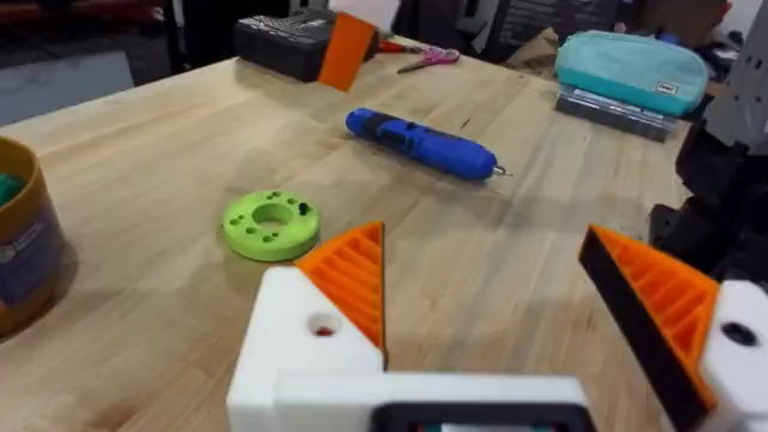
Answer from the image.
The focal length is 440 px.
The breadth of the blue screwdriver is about 1.7 in.
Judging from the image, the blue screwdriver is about 8.6 in long.
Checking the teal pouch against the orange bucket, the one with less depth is the orange bucket.
